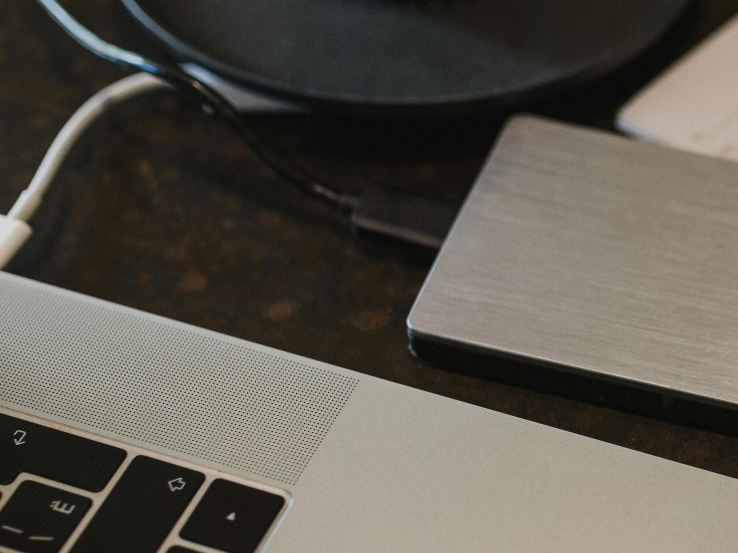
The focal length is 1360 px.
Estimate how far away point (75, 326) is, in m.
0.28
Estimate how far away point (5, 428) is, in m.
0.26
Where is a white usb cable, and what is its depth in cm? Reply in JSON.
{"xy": [59, 149], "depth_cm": 31.3}
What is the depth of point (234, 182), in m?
0.32
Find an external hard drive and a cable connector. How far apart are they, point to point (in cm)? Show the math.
External hard drive: pixel (688, 287), depth ≈ 27.5 cm
Cable connector: pixel (403, 216), depth ≈ 29.9 cm
Gap across the image ≈ 6.1 cm
Depth gap = 29.9 - 27.5 = 2.4 cm
Distance = √(gap across the image² + depth gap²) = √(6.1² + 2.4²) = 6.6 cm
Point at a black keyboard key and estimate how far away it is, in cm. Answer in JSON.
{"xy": [122, 537], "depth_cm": 24.6}
